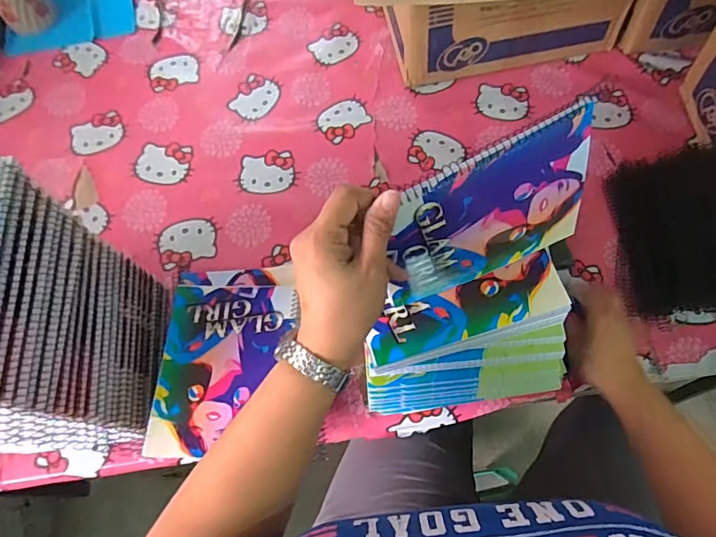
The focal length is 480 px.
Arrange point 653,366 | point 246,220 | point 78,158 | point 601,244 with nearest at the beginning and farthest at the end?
1. point 653,366
2. point 601,244
3. point 246,220
4. point 78,158

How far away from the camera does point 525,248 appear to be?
18.09 inches

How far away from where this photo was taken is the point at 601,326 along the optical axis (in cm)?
49.6

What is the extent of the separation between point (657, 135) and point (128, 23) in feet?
2.82

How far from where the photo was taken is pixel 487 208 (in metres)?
0.39

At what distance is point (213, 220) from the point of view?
70.9 centimetres

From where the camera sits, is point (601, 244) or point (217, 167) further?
point (217, 167)

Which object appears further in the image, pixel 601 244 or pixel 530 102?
pixel 530 102

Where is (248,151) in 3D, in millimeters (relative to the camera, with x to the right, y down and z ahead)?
(-154, -168, 751)

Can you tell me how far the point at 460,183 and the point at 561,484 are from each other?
0.48 metres

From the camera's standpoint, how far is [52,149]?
790mm

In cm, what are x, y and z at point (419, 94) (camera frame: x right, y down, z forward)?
(10.0, -26.6, 76.6)

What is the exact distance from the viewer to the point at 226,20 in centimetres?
87.2

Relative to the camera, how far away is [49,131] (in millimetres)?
806

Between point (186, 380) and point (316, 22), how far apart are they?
62.2 cm

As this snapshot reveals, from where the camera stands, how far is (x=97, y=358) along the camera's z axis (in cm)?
50.8

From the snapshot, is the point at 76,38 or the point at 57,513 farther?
the point at 57,513

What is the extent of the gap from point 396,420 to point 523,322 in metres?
0.21

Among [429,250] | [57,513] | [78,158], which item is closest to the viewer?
[429,250]

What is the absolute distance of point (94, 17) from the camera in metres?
0.90

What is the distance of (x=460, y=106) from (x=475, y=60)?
6.6 cm

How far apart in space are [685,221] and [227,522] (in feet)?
1.99

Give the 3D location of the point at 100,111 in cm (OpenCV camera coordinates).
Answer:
(-38.6, -23.4, 81.9)
